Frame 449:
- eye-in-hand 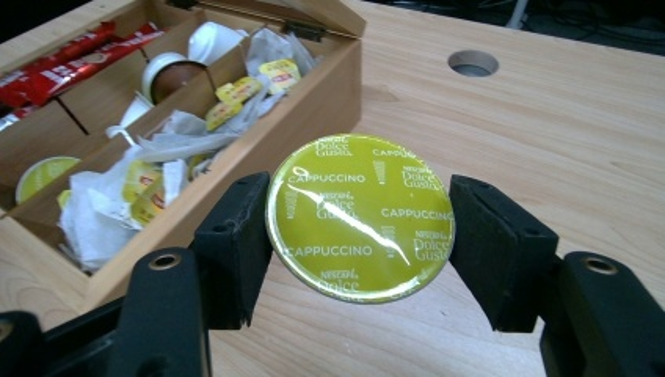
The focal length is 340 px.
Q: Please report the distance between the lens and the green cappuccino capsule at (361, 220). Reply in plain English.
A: That's 8.0 cm.
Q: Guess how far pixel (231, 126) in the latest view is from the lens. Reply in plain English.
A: Estimated at 21.6 cm.
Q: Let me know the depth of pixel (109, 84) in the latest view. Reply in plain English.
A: Pixel (109, 84) in the latest view sits about 24.6 cm away.
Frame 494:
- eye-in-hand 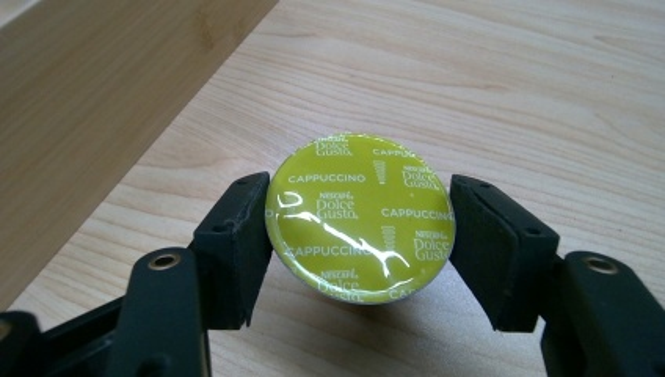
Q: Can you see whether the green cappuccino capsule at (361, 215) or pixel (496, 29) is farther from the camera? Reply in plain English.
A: Pixel (496, 29) is further away.
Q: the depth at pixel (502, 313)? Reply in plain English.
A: Around 7.3 cm.
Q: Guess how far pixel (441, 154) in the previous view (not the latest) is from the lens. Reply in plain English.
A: Around 27.0 cm.
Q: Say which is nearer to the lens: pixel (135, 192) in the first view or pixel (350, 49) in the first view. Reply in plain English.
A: That would be pixel (135, 192) in the first view.
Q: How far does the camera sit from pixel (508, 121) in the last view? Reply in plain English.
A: About 17.0 cm.
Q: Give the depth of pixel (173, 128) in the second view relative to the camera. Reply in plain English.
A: I'd say 17.5 cm.
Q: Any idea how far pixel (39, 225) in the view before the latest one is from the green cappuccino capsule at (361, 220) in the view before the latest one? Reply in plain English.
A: Around 18.2 cm.
